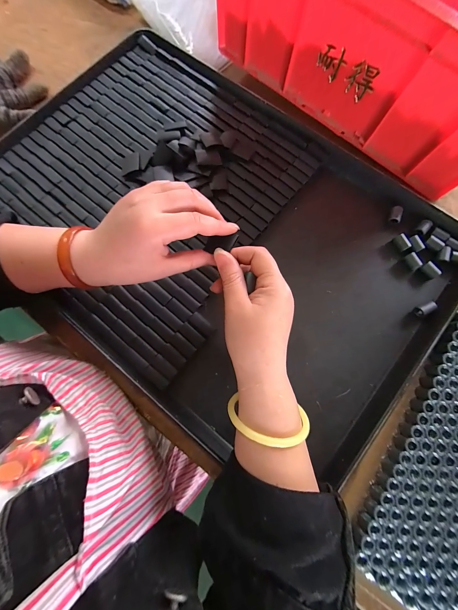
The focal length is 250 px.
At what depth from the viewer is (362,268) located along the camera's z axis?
0.319 meters

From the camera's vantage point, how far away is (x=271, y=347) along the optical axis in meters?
0.196

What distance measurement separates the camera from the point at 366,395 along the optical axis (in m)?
0.285

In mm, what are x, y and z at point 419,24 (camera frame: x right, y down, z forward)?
(173, -254, 225)

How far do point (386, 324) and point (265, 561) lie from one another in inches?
10.25

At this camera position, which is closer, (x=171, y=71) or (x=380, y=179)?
(x=380, y=179)

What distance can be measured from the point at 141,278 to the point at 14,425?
14.5cm

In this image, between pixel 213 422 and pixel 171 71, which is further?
pixel 171 71

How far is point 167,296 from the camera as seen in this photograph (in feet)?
0.987

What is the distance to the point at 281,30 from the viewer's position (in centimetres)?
30.7

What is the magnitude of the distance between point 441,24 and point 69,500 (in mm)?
484

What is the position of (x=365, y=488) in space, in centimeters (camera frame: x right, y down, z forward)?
(14.1, 19.0, 25.7)

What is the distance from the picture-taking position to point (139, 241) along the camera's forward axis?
0.658 feet

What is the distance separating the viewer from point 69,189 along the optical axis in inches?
13.18

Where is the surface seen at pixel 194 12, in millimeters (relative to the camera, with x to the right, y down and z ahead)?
(-53, -453, 385)

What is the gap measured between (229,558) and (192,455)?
0.383 ft

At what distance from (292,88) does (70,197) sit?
34.0 centimetres

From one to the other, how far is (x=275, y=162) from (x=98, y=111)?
0.271 metres

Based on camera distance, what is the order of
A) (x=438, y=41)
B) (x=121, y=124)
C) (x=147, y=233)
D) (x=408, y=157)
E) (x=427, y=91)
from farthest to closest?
(x=121, y=124) → (x=408, y=157) → (x=427, y=91) → (x=438, y=41) → (x=147, y=233)

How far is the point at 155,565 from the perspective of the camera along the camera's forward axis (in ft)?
0.628

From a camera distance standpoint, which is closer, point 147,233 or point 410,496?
point 147,233

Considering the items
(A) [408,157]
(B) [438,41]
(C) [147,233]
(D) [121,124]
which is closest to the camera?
(C) [147,233]

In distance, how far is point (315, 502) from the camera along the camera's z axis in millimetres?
189
